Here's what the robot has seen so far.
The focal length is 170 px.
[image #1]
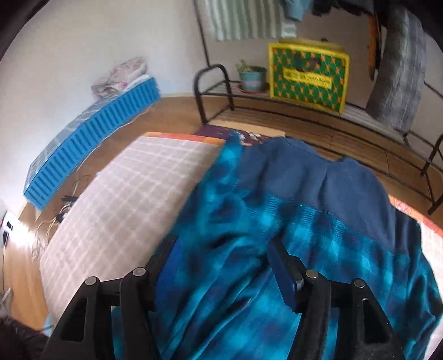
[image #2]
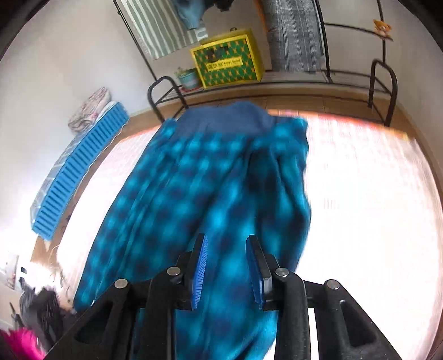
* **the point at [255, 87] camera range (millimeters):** 1124
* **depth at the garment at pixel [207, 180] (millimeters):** 336
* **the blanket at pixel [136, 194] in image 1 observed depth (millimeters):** 354
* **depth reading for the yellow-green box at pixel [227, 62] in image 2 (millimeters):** 746
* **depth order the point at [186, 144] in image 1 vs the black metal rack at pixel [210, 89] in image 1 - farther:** black metal rack at pixel [210, 89] in image 1
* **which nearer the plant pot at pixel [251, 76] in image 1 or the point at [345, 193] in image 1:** point at [345, 193] in image 1
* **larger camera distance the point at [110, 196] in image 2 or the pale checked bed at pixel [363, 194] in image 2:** point at [110, 196] in image 2
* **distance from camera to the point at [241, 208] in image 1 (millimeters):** 232
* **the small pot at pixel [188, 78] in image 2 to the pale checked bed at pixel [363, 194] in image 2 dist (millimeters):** 1071
